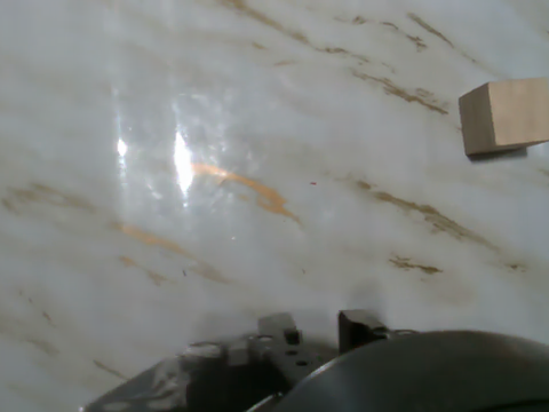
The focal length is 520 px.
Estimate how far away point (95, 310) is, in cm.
42.0
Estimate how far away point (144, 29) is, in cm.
43.6
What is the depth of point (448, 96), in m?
0.448
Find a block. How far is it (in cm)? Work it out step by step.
Location: (506, 110)
Endpoints: (501, 82), (511, 147)
Span in pixels = sqrt((511 - 501)**2 + (147 - 82)**2) = 66 px
Actual span ~ 5.1 cm
Distance from the camera = focal length * actual span / span in pixels = 520 * 5.1 / 66 = 40.2 cm
